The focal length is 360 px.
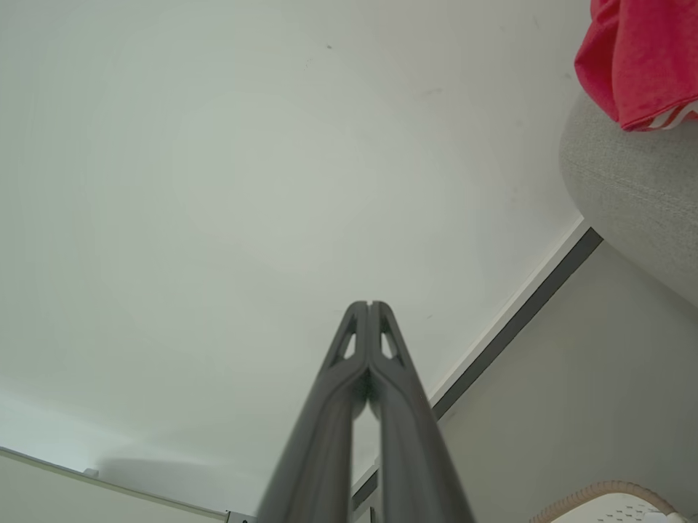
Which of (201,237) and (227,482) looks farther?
(227,482)

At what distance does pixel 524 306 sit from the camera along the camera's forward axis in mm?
693

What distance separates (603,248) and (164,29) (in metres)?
0.805

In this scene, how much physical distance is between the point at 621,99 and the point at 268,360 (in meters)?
0.752

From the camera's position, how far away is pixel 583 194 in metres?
0.327

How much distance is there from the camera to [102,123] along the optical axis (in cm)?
59.1

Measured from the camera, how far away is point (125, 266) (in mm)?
699

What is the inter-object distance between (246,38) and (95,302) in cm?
58.1

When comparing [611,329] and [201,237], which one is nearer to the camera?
[611,329]

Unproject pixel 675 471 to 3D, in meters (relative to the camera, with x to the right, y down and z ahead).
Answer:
(0.404, 0.259, 0.376)

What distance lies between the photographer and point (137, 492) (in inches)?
31.48

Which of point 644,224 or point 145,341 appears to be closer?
point 644,224

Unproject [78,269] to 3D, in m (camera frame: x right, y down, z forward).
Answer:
(-0.521, 0.017, 0.704)

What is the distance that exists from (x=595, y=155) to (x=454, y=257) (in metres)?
0.383

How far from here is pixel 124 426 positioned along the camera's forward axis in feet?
2.927

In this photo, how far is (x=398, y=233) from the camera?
65.2cm

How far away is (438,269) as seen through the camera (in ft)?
2.230

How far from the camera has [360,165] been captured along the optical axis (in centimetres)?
60.3

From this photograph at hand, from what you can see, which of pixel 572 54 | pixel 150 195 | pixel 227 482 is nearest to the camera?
pixel 572 54

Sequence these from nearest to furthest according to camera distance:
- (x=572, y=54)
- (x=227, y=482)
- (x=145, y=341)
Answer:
(x=572, y=54), (x=145, y=341), (x=227, y=482)

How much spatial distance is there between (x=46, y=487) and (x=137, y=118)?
2.535 feet

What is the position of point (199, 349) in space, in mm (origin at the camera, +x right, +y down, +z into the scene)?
(-327, 194, 780)

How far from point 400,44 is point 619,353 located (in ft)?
1.900
